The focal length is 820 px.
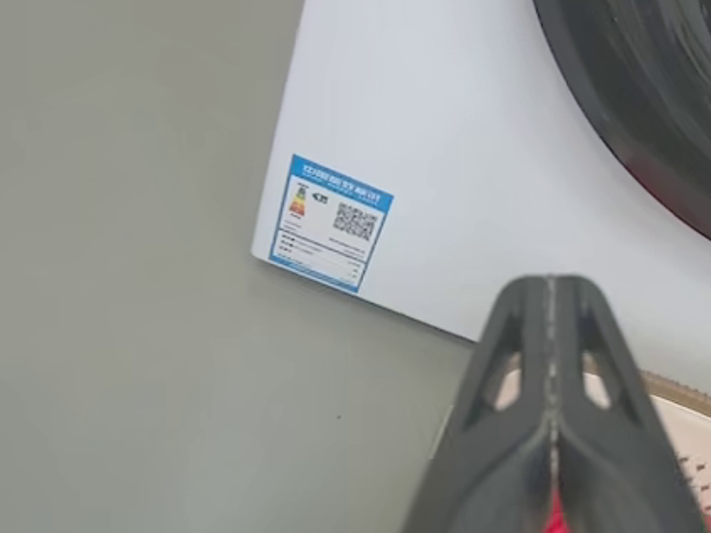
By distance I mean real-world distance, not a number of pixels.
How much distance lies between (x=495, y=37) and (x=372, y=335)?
0.26 m

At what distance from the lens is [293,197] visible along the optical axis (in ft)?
2.00

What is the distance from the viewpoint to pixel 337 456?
1.877 ft

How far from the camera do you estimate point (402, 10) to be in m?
0.48

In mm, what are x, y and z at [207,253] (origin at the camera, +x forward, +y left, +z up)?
(647, 105, 11)

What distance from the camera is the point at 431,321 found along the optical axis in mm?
649

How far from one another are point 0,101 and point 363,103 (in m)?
0.30

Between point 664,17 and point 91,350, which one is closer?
point 664,17

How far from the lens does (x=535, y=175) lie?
1.726 ft

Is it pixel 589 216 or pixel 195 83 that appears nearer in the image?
pixel 589 216

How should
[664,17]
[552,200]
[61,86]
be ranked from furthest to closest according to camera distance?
1. [61,86]
2. [552,200]
3. [664,17]

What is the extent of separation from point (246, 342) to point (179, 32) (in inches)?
12.66

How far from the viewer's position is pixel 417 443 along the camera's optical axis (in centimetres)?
59.2

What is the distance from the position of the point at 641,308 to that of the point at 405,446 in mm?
193

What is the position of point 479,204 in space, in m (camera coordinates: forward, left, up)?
(0.559, -0.082, 0.043)

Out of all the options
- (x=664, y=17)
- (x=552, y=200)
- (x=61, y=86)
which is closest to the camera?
(x=664, y=17)

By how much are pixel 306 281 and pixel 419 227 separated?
0.361 feet

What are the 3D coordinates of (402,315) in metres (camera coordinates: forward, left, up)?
(0.655, -0.036, -0.037)

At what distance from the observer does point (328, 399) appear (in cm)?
59.9

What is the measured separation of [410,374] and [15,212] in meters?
0.29

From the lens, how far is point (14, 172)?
0.65 meters

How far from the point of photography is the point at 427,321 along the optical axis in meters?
0.65
